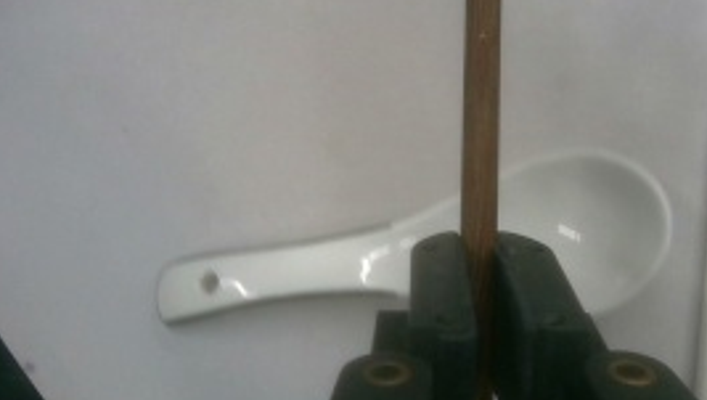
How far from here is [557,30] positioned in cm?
17.1

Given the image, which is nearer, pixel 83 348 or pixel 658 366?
pixel 658 366

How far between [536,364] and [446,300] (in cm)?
1.5

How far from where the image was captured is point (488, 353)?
0.08 meters

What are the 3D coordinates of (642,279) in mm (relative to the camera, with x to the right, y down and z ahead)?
(66, 18, 124)

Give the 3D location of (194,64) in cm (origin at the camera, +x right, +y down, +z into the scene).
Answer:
(-4.9, -4.2, 19.3)

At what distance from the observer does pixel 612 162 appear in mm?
134

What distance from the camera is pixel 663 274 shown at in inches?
5.63

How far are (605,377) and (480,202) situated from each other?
0.03 metres

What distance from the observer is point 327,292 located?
148mm

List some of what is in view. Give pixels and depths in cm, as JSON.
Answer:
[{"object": "white spoon", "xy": [395, 263], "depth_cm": 14.7}]

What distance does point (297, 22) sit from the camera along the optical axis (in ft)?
0.62

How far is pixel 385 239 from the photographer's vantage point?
14.9 cm

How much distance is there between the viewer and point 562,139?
0.16 m

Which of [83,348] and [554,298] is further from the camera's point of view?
[83,348]

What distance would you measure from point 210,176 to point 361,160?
4.6 cm

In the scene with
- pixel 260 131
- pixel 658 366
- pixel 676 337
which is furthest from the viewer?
pixel 260 131

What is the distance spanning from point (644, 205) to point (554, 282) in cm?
6.3
